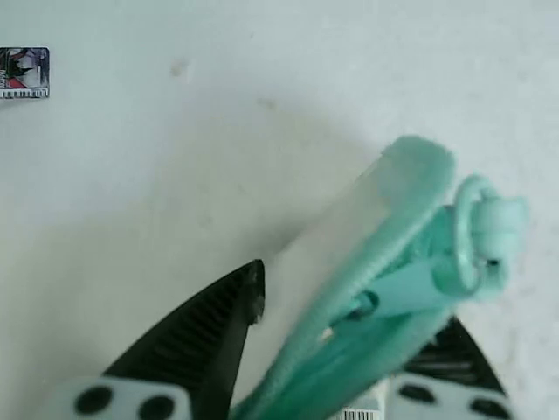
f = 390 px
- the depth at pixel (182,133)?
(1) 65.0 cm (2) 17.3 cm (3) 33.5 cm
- 3
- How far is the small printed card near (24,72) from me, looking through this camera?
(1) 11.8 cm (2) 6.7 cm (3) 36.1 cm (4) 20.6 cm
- 3
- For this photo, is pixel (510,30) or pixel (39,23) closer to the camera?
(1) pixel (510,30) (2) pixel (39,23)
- 1
